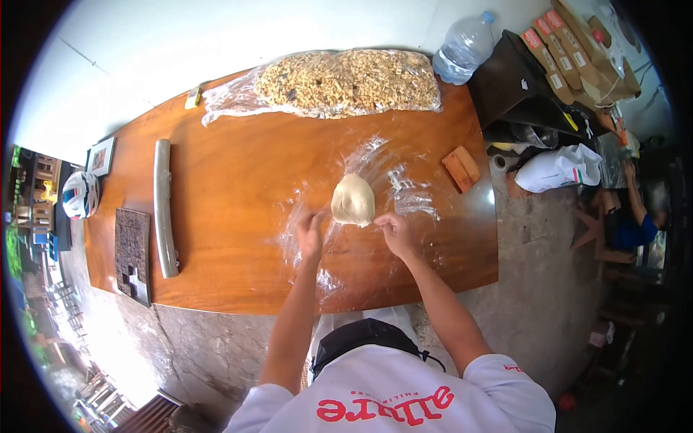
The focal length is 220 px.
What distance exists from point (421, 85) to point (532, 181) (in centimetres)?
138.3

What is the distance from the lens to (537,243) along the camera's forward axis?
1.426 metres

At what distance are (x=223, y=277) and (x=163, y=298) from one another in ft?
1.146

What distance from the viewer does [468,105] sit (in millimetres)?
685

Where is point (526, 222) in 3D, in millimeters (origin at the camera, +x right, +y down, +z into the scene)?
(1531, 61, 1423)

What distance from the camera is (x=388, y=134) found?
0.671 meters

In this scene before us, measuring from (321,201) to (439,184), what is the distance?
0.380m

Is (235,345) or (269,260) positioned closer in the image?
(269,260)

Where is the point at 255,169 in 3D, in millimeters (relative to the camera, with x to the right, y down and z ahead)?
(-293, -148, 667)

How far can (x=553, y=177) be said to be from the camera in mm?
975

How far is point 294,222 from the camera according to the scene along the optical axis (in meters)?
0.655

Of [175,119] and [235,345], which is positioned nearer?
[175,119]

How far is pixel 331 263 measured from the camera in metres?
0.645

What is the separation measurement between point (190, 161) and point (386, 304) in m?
0.846

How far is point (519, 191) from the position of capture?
4.559 ft

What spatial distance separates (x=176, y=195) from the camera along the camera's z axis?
65.0cm

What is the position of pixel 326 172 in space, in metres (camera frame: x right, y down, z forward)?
(-0.060, -0.130, 0.667)

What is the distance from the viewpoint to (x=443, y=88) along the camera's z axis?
670 mm

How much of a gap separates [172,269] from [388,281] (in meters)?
0.757

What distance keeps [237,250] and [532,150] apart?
197.5 centimetres
